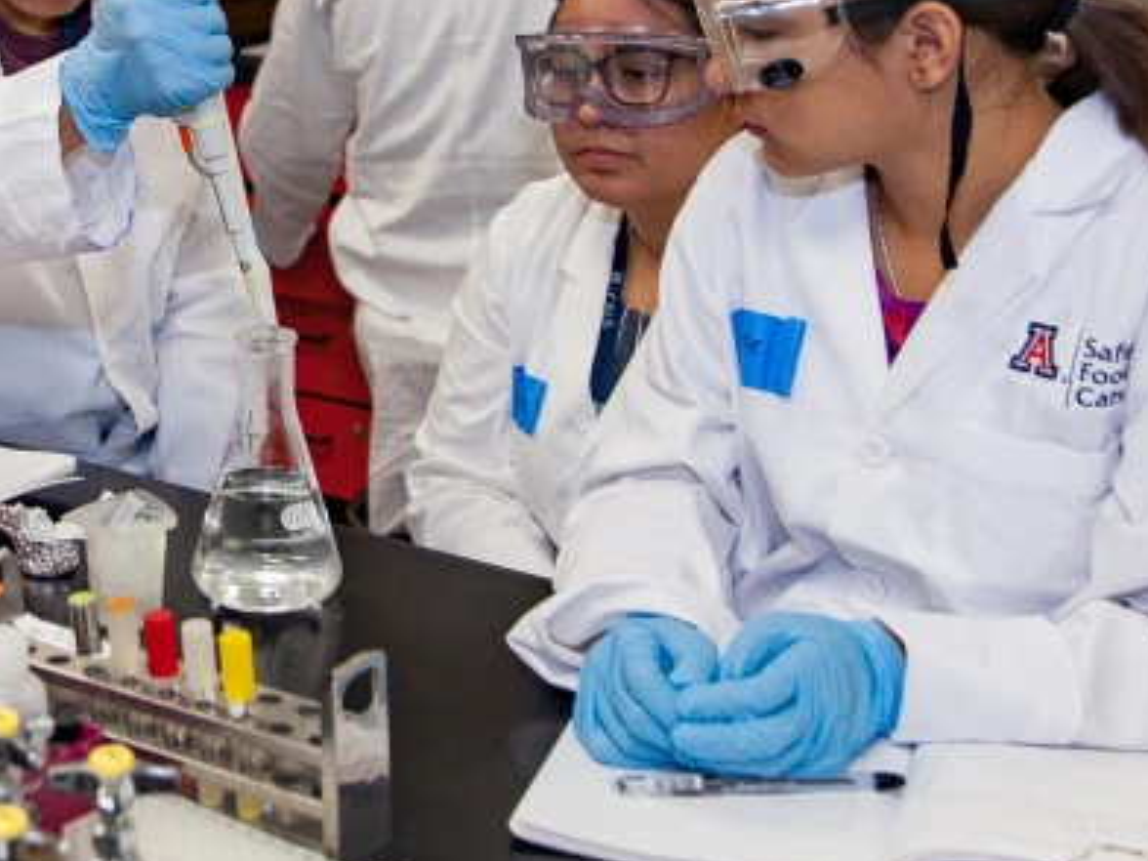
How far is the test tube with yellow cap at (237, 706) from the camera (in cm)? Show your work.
Endpoints: (234, 625), (248, 822)
Physical size ≈ 13.3 cm
Apparent size = √((248 − 234)² + (822 − 625)²) = 197 px
Focal length ≈ 2010 px
Depth = focal length × physical size / apparent size = 2010 × 13.3 / 197 = 135.7 cm
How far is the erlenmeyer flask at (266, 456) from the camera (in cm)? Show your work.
Endpoints: (242, 330), (302, 613)
Physical size ≈ 23.7 cm
Apparent size = √((302 − 242)² + (613 − 330)²) = 289 px
Depth = focal length × physical size / apparent size = 2010 × 23.7 / 289 = 164.8 cm
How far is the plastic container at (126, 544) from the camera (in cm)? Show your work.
Endpoints: (137, 488), (137, 614)
Physical size ≈ 10.2 cm
Apparent size = 614 − 488 = 126 px
Depth = focal length × physical size / apparent size = 2010 × 10.2 / 126 = 162.7 cm
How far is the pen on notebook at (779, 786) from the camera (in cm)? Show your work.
Endpoints: (613, 784), (905, 784)
Physical size ≈ 19.9 cm
Apparent size = 905 − 613 = 292 px
Depth = focal length × physical size / apparent size = 2010 × 19.9 / 292 = 137.0 cm
